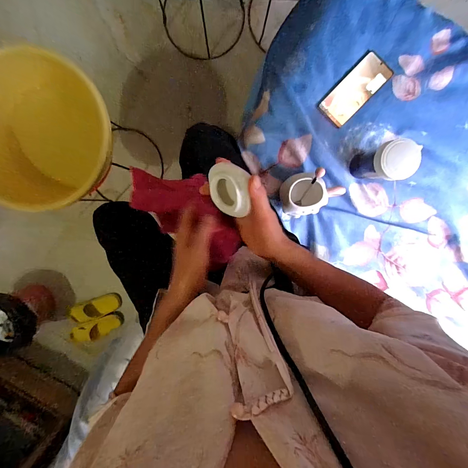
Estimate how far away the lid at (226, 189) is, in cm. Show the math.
Edge pixels: (229, 161), (229, 216)
Physical size across the line of sight ≈ 7.9 cm
Size in the image = 216 - 161 = 55 px
Focal length ≈ 250 px
Distance = focal length * physical size / size in the image = 250 * 7.9 / 55 = 35.9 cm
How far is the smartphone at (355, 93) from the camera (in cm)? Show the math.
Edge pixels: (383, 61), (327, 117)
Physical size across the line of sight ≈ 17.8 cm
Size in the image = sqrt((383 - 327)^2 + (117 - 61)^2) = 79 px
Distance = focal length * physical size / size in the image = 250 * 17.8 / 79 = 56.3 cm
